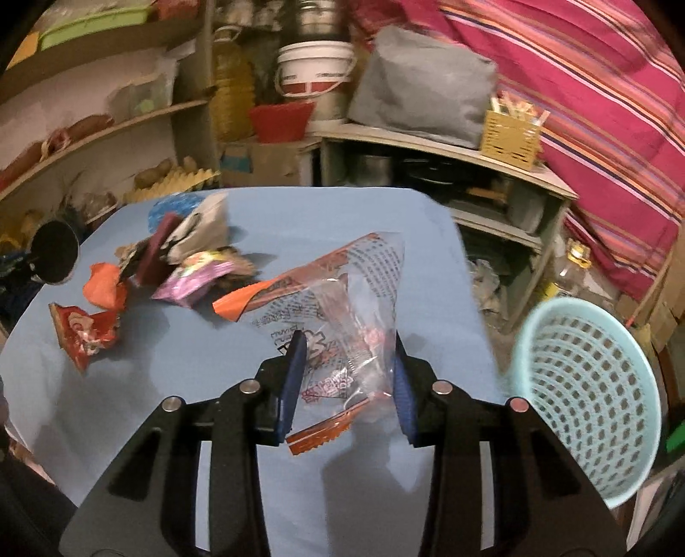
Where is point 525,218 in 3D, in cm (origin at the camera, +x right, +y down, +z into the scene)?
(55.3, -16.4, 64.3)

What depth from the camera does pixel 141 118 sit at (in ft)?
1.51

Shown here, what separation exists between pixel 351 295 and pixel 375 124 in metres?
0.88

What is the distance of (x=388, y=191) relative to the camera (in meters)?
0.47

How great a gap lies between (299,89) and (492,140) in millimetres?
684

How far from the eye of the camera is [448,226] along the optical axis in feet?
1.40

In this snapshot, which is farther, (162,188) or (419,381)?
(162,188)

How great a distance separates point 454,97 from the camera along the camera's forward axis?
0.56m

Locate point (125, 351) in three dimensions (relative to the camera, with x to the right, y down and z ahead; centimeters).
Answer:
(-22.0, 7.9, 19.2)

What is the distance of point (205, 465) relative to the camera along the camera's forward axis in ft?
0.42

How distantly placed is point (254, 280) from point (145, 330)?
0.14 m

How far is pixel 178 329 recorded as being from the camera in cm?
22.3

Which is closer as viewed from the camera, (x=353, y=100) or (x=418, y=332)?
(x=418, y=332)

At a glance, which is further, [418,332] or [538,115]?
[538,115]

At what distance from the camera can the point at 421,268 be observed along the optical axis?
29.7 cm

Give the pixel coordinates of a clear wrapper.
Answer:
[342,317]

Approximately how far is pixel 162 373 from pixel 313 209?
0.32 meters

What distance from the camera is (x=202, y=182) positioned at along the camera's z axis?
28.88 inches
